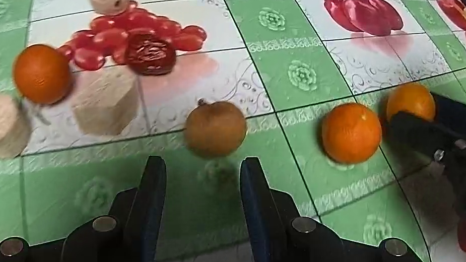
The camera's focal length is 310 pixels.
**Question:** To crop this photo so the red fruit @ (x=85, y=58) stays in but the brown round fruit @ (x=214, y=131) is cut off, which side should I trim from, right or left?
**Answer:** Right.

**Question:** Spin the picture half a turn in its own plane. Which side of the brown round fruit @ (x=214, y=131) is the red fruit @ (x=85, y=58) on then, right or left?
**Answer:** Right.

